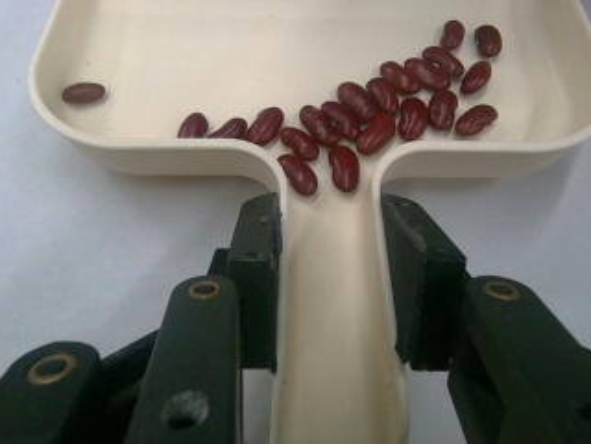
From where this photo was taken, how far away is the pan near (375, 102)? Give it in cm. 12.3 cm
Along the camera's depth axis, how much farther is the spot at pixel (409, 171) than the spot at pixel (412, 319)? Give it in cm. 3.3 cm
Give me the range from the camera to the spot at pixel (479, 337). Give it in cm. 6.1 cm
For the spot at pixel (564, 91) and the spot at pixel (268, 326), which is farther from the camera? the spot at pixel (564, 91)
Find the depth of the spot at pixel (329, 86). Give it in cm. 13.3 cm
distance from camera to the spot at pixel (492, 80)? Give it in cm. 13.5 cm
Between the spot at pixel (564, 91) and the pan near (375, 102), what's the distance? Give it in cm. 5.9 cm
